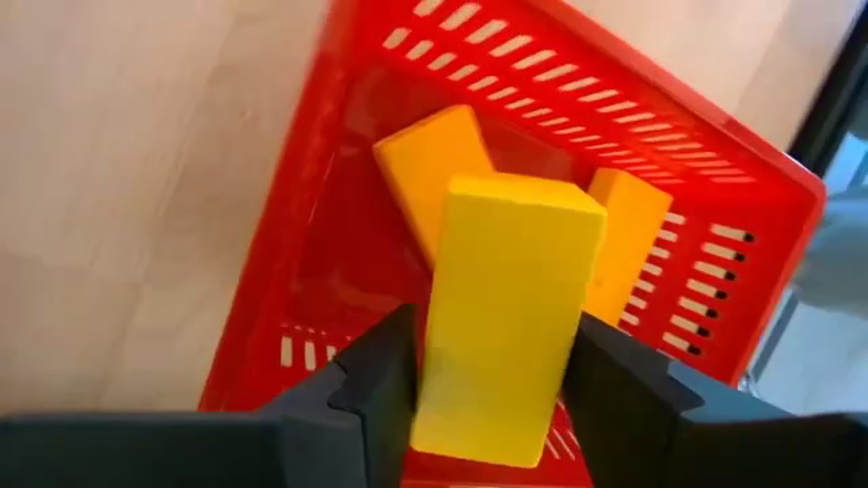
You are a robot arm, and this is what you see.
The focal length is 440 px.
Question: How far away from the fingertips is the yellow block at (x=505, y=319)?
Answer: 28 millimeters

